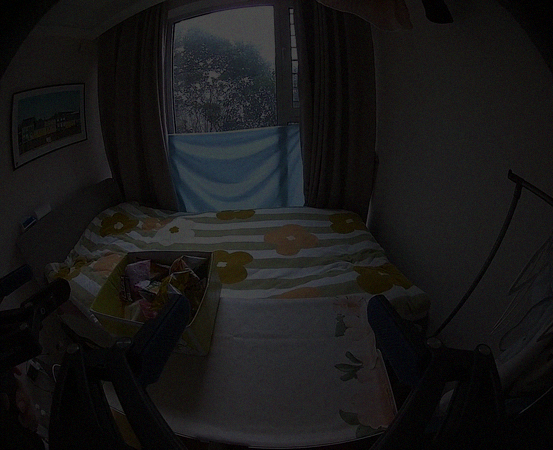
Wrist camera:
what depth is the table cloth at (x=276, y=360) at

0.395 meters

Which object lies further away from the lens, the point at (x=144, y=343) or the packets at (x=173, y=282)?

the packets at (x=173, y=282)

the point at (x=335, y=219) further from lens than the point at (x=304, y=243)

yes

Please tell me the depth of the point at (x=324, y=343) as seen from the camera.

0.428 meters

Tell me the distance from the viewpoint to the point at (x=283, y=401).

0.313 meters

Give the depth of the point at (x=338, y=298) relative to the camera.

0.544 meters

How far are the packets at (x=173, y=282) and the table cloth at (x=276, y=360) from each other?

0.273 meters

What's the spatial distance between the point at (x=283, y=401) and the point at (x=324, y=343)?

0.166 meters

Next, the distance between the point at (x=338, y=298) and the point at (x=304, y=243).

0.564 meters

